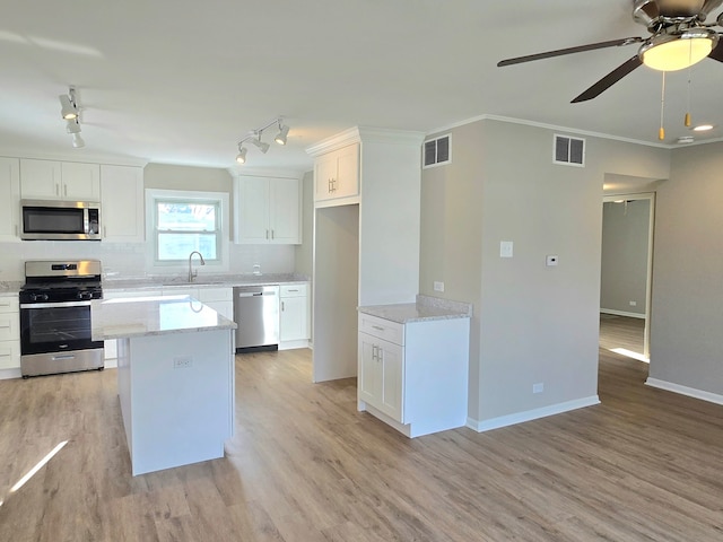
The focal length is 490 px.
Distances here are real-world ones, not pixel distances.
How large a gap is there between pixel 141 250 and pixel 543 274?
4715 mm

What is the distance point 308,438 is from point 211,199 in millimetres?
3968

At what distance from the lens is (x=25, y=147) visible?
5.07 meters

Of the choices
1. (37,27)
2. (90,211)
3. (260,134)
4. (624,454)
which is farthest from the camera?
(90,211)

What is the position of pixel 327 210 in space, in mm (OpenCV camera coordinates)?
(-352, -617, 5000)

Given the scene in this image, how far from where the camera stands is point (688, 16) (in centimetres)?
175

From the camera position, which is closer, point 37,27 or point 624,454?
point 37,27

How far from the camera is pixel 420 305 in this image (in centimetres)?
430

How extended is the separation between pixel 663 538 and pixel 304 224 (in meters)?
5.18

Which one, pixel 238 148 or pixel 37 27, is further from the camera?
pixel 238 148

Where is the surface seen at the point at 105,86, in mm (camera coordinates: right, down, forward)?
(-1577, -1138, 3018)

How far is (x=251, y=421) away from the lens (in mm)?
3939

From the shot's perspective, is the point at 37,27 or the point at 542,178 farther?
the point at 542,178

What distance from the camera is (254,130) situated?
163 inches

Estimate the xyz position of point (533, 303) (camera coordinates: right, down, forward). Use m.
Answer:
(1.40, 0.26, 3.99)

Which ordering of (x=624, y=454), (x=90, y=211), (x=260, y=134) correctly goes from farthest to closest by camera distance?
(x=90, y=211) > (x=260, y=134) > (x=624, y=454)

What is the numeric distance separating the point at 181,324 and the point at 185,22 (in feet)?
5.92

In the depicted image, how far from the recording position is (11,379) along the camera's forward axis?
5047mm

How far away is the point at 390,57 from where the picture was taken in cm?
250

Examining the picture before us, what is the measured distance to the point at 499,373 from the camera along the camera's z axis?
12.7 ft

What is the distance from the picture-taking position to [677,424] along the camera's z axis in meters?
4.00

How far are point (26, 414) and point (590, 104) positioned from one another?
16.2 feet

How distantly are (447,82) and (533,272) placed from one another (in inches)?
70.4
